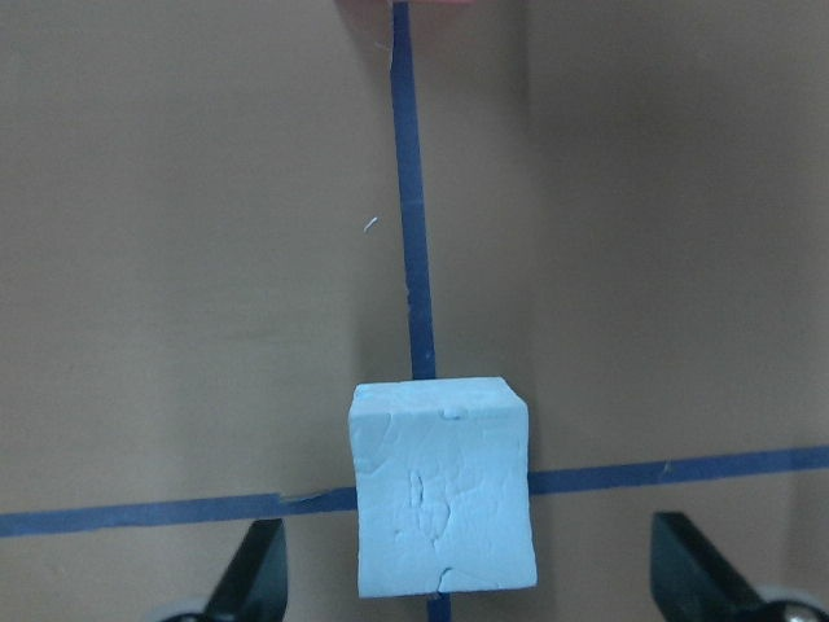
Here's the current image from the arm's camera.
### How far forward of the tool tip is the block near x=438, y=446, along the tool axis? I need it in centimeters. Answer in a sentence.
Looking down the gripper's axis, the fingertips are behind the block near x=438, y=446 by 3.5 centimeters.

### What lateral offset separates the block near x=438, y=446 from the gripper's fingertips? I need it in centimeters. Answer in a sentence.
Laterally, the block near x=438, y=446 lies away from the gripper tips by 0.6 centimeters left.

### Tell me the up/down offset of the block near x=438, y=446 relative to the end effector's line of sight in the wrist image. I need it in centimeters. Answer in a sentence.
The up/down offset of the block near x=438, y=446 from the tool axis, in the gripper's frame, is 1.1 centimeters up.

